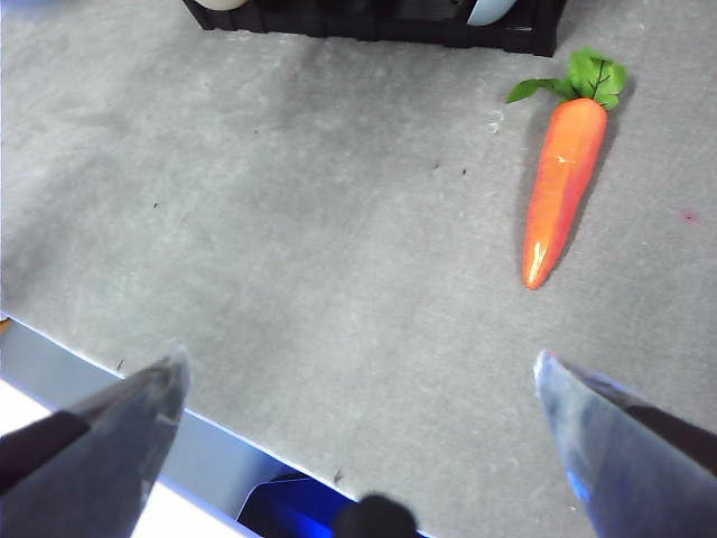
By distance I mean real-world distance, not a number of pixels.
What is the Euclidean distance between pixel (x=83, y=150) and pixel (x=67, y=233)?
Answer:
Roughly 10.8 centimetres.
At what distance from the camera does pixel (x=67, y=233) appear?
Answer:
The camera is 51.8 centimetres from pixel (x=67, y=233).
Judging from the image, how far is pixel (x=694, y=395) from pixel (x=384, y=246)?
Answer:
About 22.6 centimetres, straight-line.
which is nearer, pixel (x=83, y=150) or pixel (x=384, y=246)
Answer:
pixel (x=384, y=246)
In this picture, how far from the camera is pixel (x=104, y=228)?
Answer:
50.5 centimetres or so.
Which one is more in the foreground, pixel (x=694, y=395) or pixel (x=170, y=135)?
Answer:
I'd say pixel (x=694, y=395).
